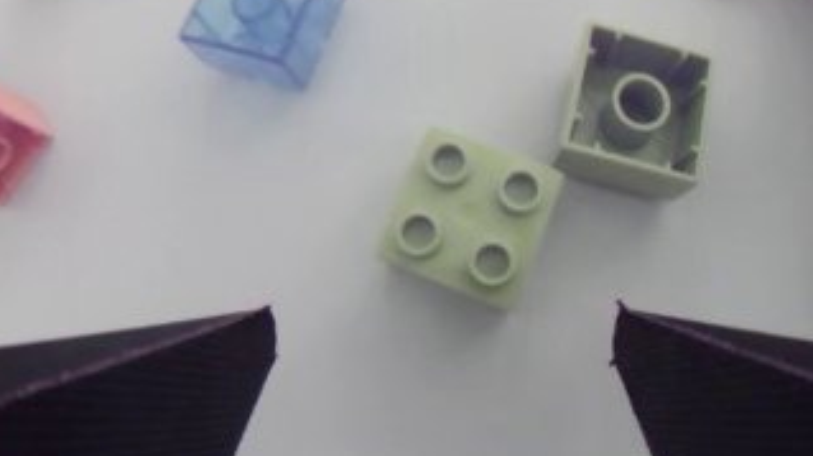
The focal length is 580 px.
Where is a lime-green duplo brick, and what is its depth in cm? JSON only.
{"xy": [470, 220], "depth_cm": 11.9}
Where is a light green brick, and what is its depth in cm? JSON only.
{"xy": [633, 115], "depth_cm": 13.2}
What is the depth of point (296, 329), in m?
0.14
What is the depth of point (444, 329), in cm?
13.3
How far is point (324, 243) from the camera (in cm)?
14.0
